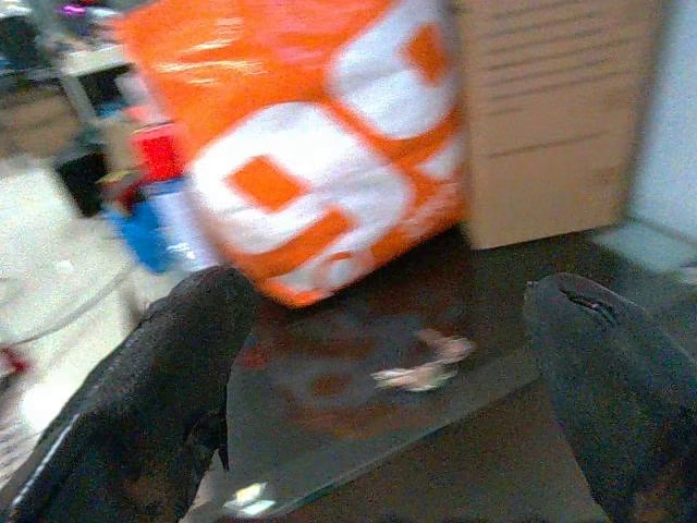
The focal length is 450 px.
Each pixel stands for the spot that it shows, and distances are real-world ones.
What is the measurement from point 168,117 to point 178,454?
1.414 ft

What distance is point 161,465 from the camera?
65 mm

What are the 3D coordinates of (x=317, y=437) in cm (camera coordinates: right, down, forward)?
(-3.0, 15.4, 38.7)

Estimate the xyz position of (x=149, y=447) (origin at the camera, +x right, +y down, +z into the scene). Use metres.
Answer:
(-0.029, 0.026, 0.063)

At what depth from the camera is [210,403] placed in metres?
0.077

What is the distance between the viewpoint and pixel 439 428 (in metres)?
0.373

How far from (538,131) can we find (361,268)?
0.240 m

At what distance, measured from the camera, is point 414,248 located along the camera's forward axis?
1.868 feet

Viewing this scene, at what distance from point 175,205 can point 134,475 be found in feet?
1.726

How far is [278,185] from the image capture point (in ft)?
1.438

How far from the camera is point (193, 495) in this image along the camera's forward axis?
72 millimetres

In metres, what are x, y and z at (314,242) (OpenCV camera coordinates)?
(-0.040, -0.020, 0.475)

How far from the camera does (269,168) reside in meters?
0.429

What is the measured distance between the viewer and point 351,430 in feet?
1.265

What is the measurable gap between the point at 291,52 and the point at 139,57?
0.141 m

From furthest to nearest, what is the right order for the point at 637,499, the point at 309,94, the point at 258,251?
the point at 258,251
the point at 309,94
the point at 637,499

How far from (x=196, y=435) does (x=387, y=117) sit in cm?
40.9

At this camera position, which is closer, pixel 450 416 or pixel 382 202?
pixel 450 416

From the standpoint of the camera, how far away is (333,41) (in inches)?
15.28

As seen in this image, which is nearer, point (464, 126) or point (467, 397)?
point (467, 397)

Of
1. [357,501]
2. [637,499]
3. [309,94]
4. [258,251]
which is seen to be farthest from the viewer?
[258,251]

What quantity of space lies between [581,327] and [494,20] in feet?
1.320

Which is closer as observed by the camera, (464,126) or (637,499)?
(637,499)
